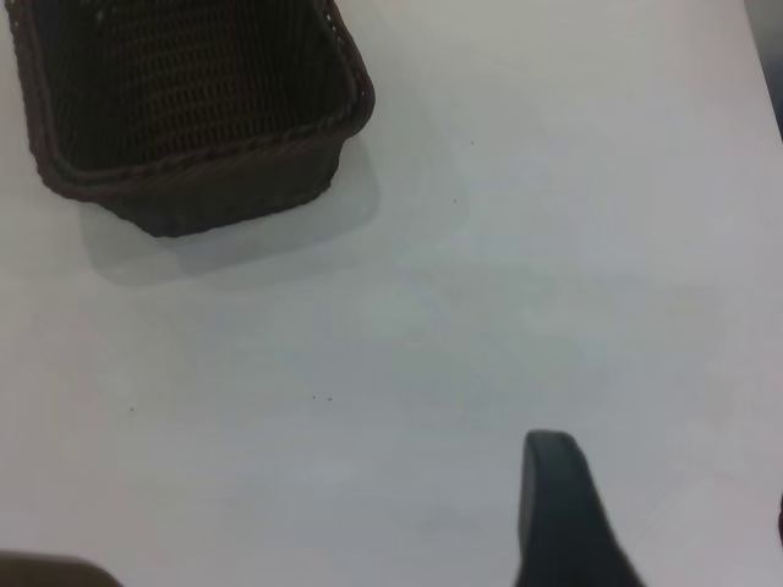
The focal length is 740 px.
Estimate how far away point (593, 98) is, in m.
0.591
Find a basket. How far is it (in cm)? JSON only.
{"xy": [185, 122], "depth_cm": 54.2}
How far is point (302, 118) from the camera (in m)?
0.533
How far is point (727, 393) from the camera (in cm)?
46.6
